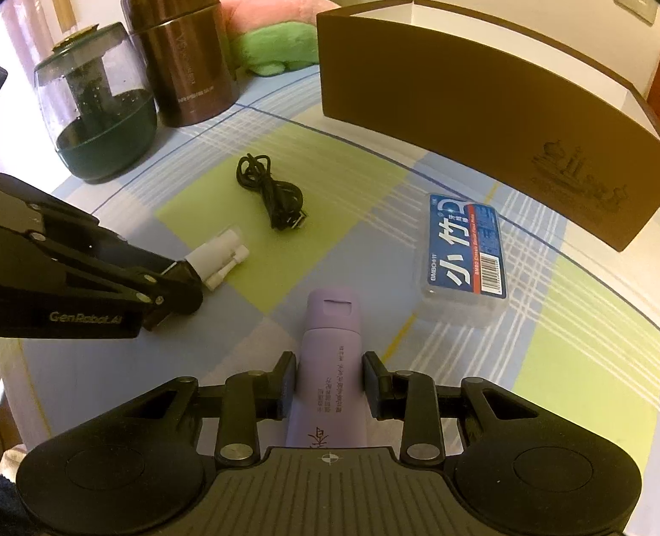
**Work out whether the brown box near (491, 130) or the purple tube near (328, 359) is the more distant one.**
the brown box

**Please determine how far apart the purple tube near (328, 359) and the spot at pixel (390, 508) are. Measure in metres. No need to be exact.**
roughly 0.08 m

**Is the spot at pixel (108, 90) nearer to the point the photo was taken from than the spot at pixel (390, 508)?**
No

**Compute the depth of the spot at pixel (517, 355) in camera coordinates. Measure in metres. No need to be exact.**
It's roughly 0.17 m from the lens.

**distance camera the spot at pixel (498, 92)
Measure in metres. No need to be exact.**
0.19 m from the camera.

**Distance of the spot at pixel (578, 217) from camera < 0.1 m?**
No

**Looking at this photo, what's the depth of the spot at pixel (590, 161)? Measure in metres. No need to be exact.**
0.18 m from the camera.

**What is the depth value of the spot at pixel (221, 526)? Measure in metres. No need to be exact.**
Close to 0.04 m.

